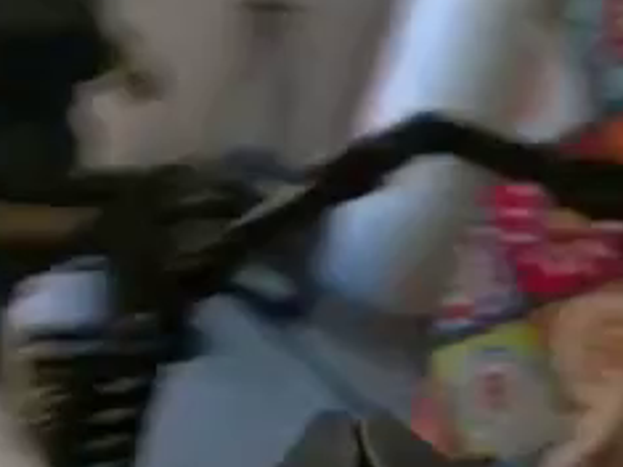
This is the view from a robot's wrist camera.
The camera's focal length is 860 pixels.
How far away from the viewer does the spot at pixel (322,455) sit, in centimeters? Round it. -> 9
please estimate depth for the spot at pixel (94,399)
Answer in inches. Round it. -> 41
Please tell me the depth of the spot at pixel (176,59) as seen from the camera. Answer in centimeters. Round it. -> 346
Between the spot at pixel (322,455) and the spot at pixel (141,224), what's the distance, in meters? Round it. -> 0.25
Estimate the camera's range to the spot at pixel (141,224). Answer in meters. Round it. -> 0.33
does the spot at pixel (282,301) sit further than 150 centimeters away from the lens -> Yes.
